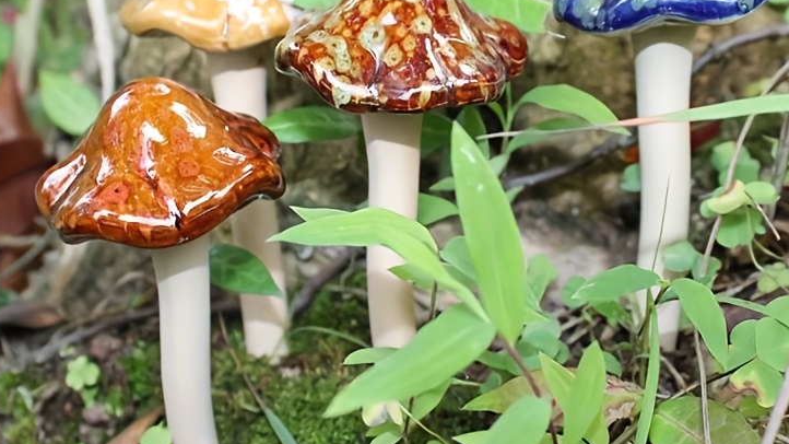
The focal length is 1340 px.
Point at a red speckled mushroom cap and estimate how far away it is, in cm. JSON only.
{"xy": [403, 46], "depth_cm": 29.2}
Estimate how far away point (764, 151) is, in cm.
37.4
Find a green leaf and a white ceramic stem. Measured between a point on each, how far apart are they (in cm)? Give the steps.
Green leaf: at (491, 237), depth ≈ 24.1 cm
White ceramic stem: at (663, 154), depth ≈ 33.1 cm
Difference across the image ≈ 5.2 cm
Depth difference = 33.1 − 24.1 = 9.0 cm
Total distance = √(difference across the image² + depth difference²) = √(5.2² + 9.0²) = 10.4 cm
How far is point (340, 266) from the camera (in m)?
0.38
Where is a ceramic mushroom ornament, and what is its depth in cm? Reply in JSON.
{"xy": [661, 23], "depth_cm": 30.9}
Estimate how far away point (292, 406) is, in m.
0.34
